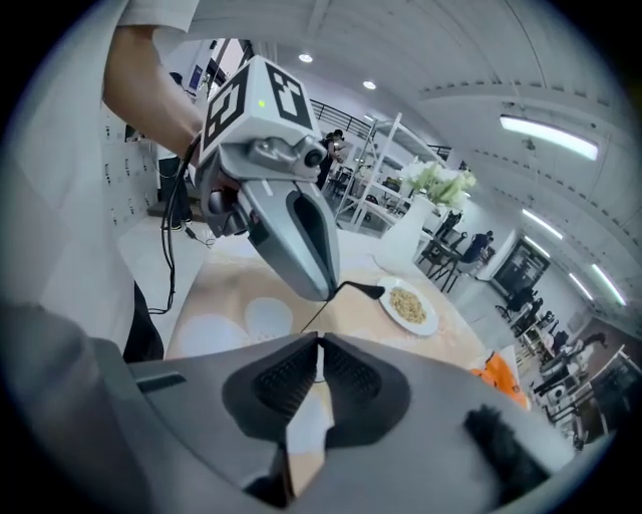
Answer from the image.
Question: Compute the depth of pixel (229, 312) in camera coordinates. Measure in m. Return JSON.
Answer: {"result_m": 0.162}

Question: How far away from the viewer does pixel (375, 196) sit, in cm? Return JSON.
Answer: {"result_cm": 275.5}

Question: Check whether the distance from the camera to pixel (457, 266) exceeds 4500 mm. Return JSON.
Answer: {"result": false}

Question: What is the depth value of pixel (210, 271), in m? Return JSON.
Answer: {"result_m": 0.197}

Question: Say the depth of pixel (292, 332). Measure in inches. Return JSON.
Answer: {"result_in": 6.8}

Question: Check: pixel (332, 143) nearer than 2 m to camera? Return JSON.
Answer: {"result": false}

